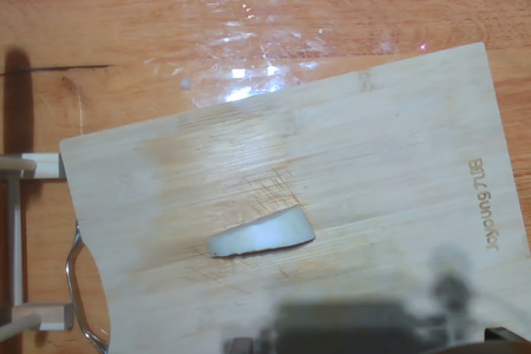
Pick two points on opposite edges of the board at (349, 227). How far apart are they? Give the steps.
Real size ≈ 32.2 cm
Edges: (103, 283), (515, 190)
Apparent size = sqrt((515 - 103)^2 + (283 - 190)^2) = 422 px
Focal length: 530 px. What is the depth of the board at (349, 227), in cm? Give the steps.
Depth = focal length * real size / apparent size = 530 * 32.2 / 422 = 40.4 cm
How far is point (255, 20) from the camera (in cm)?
42.3
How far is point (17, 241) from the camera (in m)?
0.424
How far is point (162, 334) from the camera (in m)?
0.411
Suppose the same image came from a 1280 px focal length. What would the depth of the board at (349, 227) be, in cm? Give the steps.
Depth = focal length * real size / apparent size = 1280 * 32.2 / 422 = 97.7 cm
